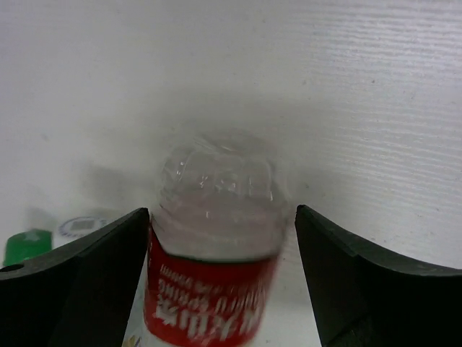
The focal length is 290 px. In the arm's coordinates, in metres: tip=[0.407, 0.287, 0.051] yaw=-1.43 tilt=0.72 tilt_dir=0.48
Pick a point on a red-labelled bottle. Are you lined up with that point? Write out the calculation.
Red-labelled bottle: at (213, 267)
Where the gripper would land if lowered vertically: (222, 212)
Offset right in the picture ≈ 0.009 m (measured parallel to the ground, though from here the point appears left of the landing spot)
Offset up in the picture ≈ -0.008 m
Picture right, in the arm's axes = (cos(yaw), sin(yaw)) = (cos(-1.43), sin(-1.43)) = (0.140, -0.990)
Picture up, in the arm's axes = (-sin(yaw), cos(yaw)) = (0.990, 0.140)
Move = offset right × picture right + offset up × picture up = 0.009 × (0.140, -0.990) + (-0.008) × (0.990, 0.140) = (-0.007, -0.010) m
Goal = tip + move = (0.407, 0.287) + (-0.007, -0.010) = (0.400, 0.277) m
Length of the move = √((-0.007)² + (-0.010)²) = 0.012 m
Lined up (within 0.02 m)? 0.012 < 0.02, so yes
